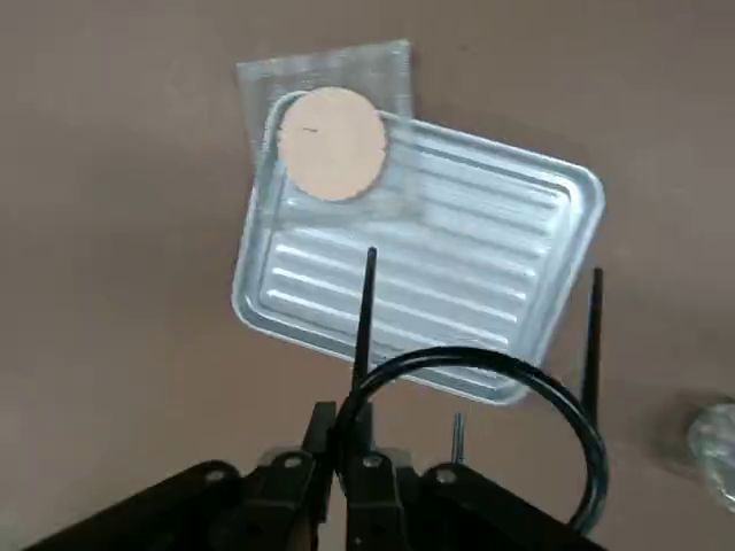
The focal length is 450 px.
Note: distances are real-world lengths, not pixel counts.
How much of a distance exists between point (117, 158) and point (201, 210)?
0.085 meters

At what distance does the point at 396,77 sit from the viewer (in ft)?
1.095

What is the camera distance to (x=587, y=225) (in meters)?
0.328

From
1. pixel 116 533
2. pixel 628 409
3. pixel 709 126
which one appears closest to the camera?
pixel 116 533

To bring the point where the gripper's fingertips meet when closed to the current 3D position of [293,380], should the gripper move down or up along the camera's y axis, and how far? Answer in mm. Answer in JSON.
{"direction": "down", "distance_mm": 38}

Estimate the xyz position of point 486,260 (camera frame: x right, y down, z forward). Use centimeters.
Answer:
(9.2, -1.7, 35.2)

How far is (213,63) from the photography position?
350 mm

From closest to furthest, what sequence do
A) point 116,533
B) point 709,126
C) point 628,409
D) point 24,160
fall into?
point 116,533
point 709,126
point 628,409
point 24,160

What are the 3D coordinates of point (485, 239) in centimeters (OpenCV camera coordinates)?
(9.0, -3.3, 34.8)

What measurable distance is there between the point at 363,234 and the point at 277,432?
0.203 metres

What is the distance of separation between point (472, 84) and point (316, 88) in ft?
0.387

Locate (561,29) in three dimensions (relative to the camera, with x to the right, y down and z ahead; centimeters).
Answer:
(13.5, -17.8, 31.1)

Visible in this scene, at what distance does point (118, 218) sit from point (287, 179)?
0.534 feet

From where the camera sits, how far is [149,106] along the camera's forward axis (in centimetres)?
36.4

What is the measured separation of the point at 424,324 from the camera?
0.370 meters

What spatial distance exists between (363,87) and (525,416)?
11.78 inches

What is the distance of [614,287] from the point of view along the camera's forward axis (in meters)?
0.345

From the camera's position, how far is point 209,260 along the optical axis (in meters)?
0.387

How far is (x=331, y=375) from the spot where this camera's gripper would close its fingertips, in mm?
242

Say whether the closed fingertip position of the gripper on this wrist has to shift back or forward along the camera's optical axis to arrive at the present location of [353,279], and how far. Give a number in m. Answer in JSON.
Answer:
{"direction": "forward", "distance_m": 0.214}

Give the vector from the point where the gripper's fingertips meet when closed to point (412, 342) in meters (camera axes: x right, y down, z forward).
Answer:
(0.045, 0.000, 0.218)

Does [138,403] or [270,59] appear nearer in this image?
[270,59]

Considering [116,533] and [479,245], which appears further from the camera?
[479,245]

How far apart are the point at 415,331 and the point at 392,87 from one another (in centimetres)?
19.3

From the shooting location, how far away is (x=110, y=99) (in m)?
0.368

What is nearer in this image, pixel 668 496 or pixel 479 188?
pixel 479 188

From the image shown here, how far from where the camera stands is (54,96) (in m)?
0.374
